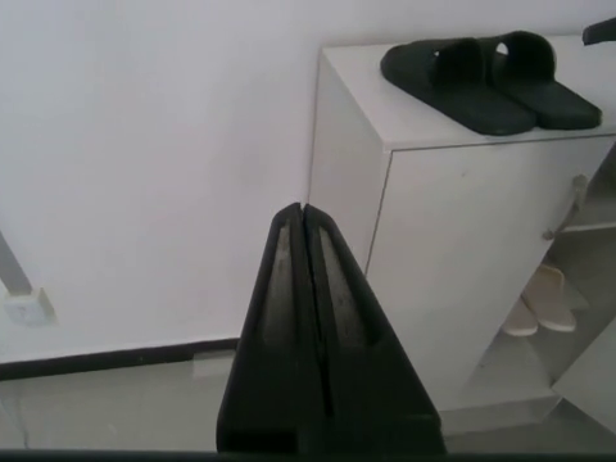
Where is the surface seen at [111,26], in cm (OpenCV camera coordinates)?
(-27.4, -28.5, 56.0)

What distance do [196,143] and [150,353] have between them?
614 millimetres

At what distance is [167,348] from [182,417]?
0.567 ft

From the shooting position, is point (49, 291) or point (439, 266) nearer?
point (439, 266)

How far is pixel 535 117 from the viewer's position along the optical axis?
45.3 centimetres

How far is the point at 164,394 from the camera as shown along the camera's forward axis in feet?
3.383

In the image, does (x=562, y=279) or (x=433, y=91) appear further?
(x=562, y=279)

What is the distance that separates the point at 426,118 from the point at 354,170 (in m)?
0.100

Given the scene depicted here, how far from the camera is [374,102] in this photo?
488mm

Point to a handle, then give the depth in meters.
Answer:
(571,204), 0.529 meters

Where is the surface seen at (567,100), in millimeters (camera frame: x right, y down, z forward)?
(280, -141, 481)

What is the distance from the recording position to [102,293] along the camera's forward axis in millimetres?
880

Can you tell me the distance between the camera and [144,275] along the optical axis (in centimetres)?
87.2

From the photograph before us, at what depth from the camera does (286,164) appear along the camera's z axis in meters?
0.768

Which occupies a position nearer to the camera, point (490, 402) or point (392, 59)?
point (392, 59)

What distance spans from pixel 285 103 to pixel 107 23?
0.285 meters

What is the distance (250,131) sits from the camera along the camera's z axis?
708mm

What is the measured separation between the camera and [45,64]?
1.868 feet
